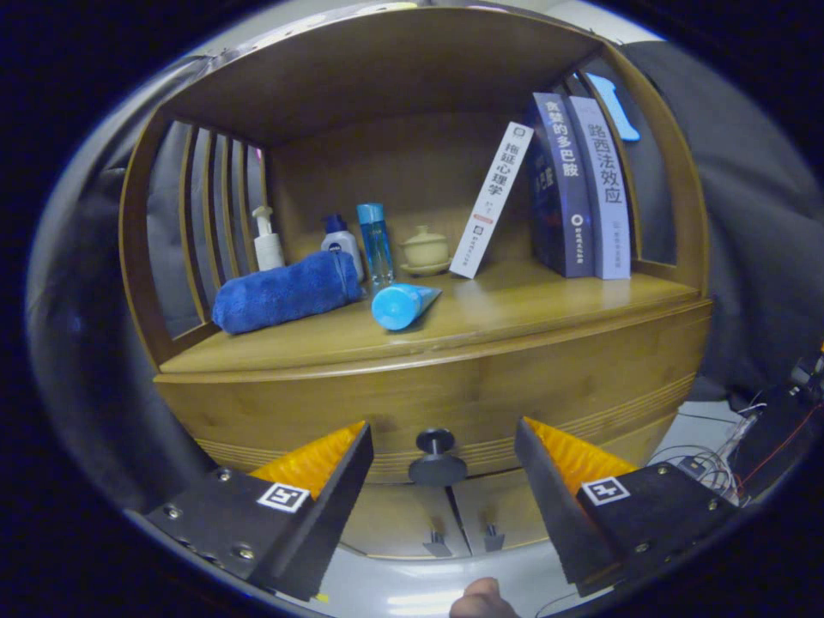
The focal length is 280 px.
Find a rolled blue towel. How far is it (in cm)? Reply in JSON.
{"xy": [284, 292], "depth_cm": 25.1}
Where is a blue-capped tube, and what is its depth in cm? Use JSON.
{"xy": [402, 305], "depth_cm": 18.3}
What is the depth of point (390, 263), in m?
0.435
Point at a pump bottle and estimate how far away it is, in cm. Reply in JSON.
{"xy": [266, 241], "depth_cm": 37.2}
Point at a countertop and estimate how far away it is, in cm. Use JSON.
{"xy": [506, 312], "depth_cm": 20.6}
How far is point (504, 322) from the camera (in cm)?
18.8
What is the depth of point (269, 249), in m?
0.379
